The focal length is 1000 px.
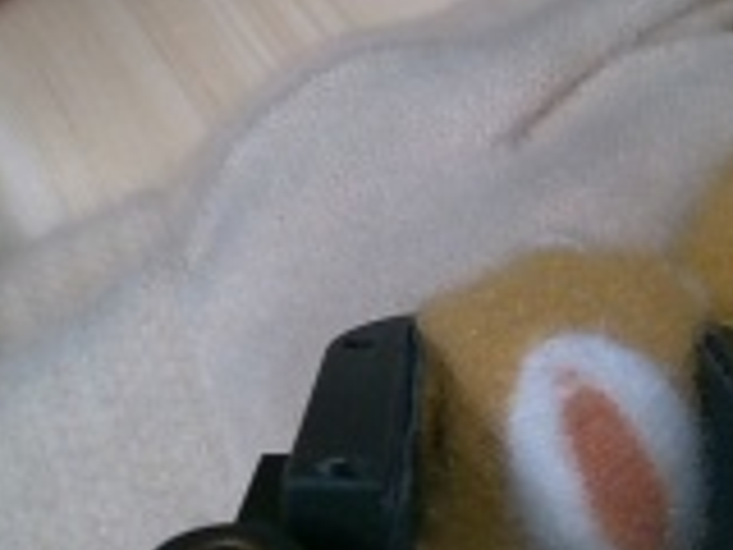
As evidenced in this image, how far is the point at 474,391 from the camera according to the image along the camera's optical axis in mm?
80

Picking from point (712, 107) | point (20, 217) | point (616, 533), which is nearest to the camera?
point (616, 533)

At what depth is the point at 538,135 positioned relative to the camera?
108 mm

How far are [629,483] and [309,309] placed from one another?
48 millimetres

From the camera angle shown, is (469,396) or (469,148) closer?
(469,396)

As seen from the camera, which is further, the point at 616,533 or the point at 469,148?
the point at 469,148

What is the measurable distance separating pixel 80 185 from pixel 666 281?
0.544 feet

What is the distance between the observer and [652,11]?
11.6cm

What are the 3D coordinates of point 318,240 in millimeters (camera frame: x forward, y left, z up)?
(114, 5, 4)

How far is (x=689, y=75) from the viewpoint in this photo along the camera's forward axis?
10.3 centimetres

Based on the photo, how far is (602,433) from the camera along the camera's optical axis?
2.96 inches

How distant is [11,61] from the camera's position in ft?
0.766

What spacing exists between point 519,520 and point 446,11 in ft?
0.549

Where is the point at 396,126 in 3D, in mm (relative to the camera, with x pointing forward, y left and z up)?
(115, -4, 17)

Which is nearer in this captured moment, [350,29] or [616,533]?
[616,533]

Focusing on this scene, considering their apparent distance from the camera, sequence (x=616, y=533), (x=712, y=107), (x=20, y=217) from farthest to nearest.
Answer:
(x=20, y=217) → (x=712, y=107) → (x=616, y=533)

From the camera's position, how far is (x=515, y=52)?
0.114 metres

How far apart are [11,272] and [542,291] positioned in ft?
0.541

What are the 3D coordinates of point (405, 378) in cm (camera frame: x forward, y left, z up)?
(7.8, -0.3, -0.8)

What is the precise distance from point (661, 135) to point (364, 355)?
0.041 meters

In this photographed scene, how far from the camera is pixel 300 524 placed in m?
0.064

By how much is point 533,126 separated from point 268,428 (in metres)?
0.045

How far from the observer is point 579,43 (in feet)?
0.369
